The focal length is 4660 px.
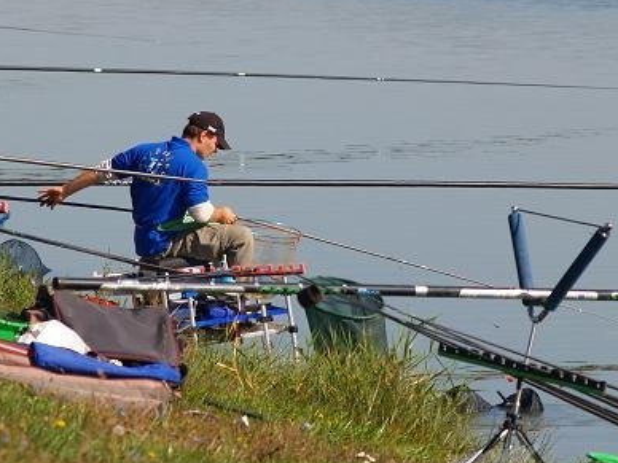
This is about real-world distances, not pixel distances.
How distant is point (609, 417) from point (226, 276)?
212 inches

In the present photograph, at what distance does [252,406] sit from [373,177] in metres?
20.0

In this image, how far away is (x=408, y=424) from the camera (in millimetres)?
21398

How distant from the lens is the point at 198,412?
17391 millimetres

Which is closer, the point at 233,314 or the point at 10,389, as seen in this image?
the point at 10,389

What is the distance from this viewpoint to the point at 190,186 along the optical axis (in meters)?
24.1

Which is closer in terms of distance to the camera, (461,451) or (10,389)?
(10,389)

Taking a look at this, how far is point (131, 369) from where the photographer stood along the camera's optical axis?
17.0 m

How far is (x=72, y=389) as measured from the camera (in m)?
16.2

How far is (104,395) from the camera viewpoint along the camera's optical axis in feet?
53.4

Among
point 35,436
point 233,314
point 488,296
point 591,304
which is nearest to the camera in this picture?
point 35,436

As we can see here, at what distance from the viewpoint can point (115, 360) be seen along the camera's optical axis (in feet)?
57.8

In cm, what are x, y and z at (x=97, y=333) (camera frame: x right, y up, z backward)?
(-81, -39, -1797)

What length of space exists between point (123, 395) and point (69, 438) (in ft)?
8.82

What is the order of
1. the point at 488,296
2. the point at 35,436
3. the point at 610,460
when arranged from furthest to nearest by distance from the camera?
the point at 610,460, the point at 488,296, the point at 35,436

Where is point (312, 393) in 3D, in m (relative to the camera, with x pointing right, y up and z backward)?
(0.02, -0.75, -21.49)

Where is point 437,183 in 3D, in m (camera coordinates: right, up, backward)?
(0.52, 0.19, -18.88)

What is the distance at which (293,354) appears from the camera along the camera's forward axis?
22.9 metres

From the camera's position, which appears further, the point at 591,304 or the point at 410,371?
the point at 591,304

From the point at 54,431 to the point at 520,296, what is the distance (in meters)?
2.41

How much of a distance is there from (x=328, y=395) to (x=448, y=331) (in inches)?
201

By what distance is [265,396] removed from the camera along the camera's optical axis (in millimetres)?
20674

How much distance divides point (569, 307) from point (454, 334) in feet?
51.9
